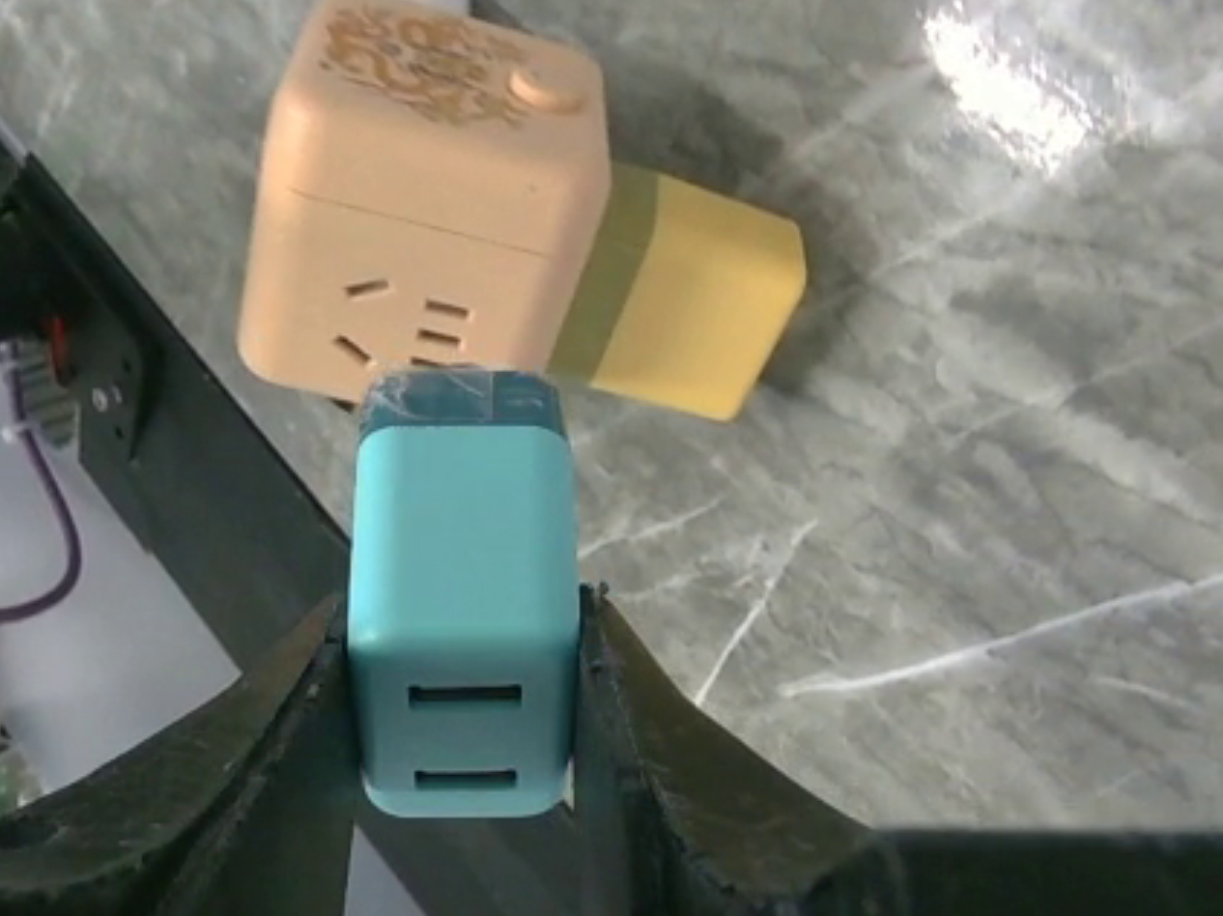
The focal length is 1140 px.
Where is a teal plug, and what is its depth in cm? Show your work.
Location: (465, 502)
Endpoints: (349, 592), (578, 592)
Span in pixels = 578 - 349 = 229 px
True span ≈ 2.5 cm
Depth = focal length * true span / span in pixels = 1140 * 2.5 / 229 = 12.4 cm
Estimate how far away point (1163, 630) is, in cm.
20.7
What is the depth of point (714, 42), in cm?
23.3
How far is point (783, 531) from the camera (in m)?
0.262
